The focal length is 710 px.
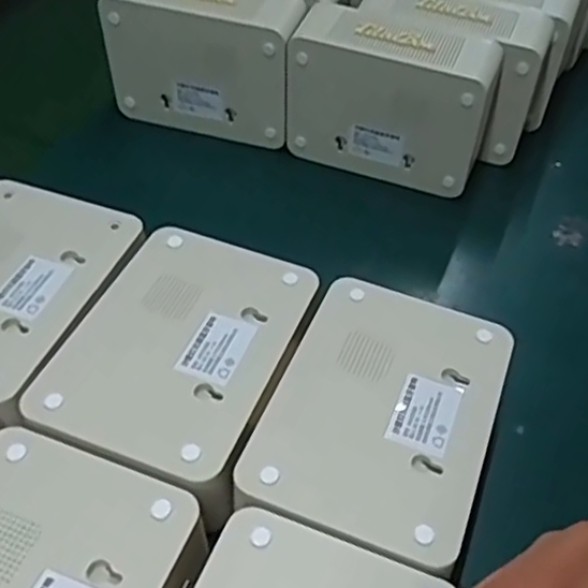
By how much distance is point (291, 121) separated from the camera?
52.3 centimetres

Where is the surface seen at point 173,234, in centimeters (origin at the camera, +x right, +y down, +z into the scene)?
(-6.9, -3.4, 41.2)

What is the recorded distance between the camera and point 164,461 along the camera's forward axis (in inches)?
12.56

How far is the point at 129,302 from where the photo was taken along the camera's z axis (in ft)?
1.238

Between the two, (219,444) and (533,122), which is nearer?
(219,444)

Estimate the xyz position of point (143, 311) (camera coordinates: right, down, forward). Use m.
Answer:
(-0.077, 0.009, 0.373)

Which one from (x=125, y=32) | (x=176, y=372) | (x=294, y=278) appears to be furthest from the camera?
(x=125, y=32)

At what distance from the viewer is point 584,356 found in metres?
0.427

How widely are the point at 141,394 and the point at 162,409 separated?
0.045 feet

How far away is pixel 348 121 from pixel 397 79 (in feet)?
0.179

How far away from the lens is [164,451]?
1.056ft

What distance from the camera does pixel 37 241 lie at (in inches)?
15.90

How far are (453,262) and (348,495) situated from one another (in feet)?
0.712

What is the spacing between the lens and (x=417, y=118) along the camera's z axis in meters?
0.480

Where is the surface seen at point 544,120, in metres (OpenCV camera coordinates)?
(0.204, -0.141, 0.567)

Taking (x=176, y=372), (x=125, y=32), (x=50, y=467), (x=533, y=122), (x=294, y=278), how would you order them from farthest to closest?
(x=533, y=122), (x=125, y=32), (x=294, y=278), (x=176, y=372), (x=50, y=467)

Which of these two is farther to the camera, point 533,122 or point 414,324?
point 533,122

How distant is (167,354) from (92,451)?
59 millimetres

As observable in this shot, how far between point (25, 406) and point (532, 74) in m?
0.380

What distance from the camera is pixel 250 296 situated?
1.254 ft

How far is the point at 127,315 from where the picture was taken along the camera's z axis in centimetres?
37.2

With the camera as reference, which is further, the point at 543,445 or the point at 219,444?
the point at 543,445

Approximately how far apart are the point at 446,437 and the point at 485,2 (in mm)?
331
